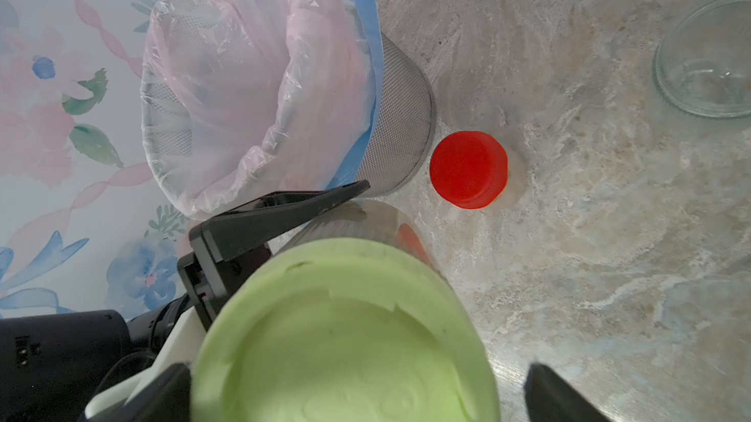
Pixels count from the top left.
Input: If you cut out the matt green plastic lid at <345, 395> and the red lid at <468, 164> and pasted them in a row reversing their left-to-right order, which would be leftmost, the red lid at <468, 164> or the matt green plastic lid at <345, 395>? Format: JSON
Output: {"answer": "the red lid"}
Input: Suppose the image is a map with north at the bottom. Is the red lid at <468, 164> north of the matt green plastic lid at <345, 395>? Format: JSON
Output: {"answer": "no"}
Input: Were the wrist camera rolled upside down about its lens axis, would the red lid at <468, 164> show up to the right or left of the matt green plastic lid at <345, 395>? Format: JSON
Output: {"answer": "left"}
